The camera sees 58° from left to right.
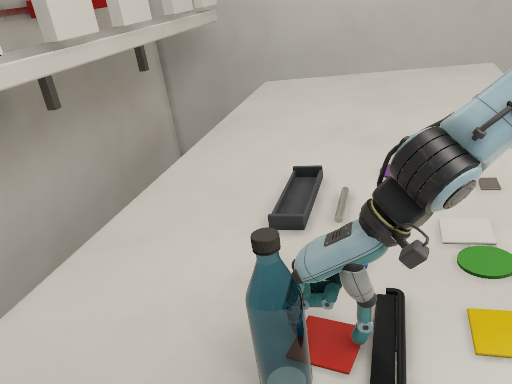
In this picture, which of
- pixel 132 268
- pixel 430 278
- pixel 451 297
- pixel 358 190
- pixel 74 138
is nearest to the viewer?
pixel 451 297

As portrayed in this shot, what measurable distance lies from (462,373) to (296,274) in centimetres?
23.6

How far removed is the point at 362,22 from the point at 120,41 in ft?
4.86

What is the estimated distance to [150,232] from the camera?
1030 mm

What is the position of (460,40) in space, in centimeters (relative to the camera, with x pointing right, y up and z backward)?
(108.3, 80.2, -244.1)

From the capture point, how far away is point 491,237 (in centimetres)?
81.7

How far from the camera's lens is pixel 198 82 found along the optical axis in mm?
2943

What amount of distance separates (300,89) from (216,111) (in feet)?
3.23

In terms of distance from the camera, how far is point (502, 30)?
236.9 centimetres

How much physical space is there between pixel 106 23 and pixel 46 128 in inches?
29.40

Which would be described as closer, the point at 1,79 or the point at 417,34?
the point at 1,79

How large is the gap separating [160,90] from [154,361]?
8.214ft

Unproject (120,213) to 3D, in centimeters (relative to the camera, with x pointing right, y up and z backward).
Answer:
(-33.7, -5.3, -114.6)

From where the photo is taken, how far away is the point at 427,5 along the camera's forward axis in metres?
2.41

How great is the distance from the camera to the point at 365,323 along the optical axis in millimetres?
599

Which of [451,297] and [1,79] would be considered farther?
[1,79]

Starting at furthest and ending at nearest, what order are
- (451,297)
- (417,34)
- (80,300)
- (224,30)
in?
(224,30), (417,34), (80,300), (451,297)

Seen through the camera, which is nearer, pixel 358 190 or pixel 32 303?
pixel 32 303

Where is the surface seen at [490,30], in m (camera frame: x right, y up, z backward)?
(1.213, 0.835, -2.384)

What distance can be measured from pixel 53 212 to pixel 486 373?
1889 mm

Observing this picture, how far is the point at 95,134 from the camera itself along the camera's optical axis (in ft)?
7.62

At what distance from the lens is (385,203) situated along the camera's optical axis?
21.08 inches

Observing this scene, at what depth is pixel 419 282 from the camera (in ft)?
2.43
